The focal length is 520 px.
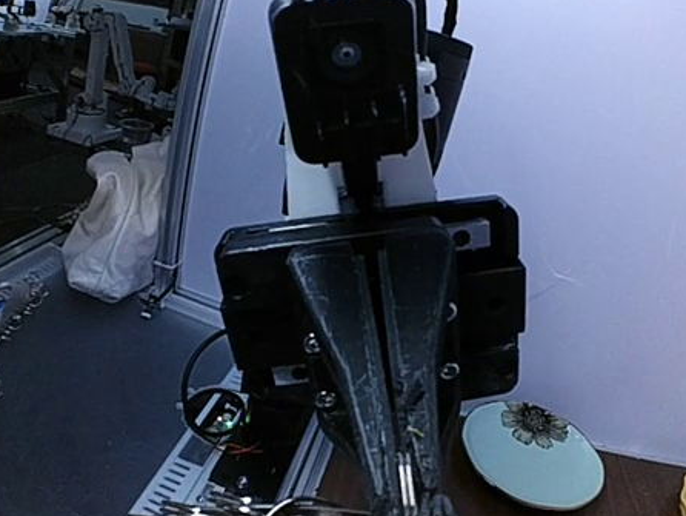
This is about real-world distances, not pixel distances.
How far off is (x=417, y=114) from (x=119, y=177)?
0.65 m

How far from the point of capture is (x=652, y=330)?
2.106ft

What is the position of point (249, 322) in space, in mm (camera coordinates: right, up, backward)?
(-31, -21, -169)

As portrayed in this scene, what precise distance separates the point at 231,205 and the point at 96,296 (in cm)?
23.2

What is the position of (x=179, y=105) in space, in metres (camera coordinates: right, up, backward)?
(-0.224, 0.201, -0.662)

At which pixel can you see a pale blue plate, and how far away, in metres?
[529,453], 0.612 metres

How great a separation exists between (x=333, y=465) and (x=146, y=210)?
0.42 meters

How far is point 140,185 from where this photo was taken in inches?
27.97

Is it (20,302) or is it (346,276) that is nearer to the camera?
(346,276)

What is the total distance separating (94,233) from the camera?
2.222ft

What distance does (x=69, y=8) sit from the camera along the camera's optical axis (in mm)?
3377

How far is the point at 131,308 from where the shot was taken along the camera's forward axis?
0.71 metres

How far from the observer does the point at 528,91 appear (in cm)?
57.5

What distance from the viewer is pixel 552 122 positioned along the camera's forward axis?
581mm

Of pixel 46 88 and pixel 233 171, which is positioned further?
pixel 46 88

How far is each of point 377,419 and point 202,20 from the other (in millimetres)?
636

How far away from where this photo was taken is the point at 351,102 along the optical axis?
12.9 cm

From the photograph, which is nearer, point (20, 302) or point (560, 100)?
point (560, 100)
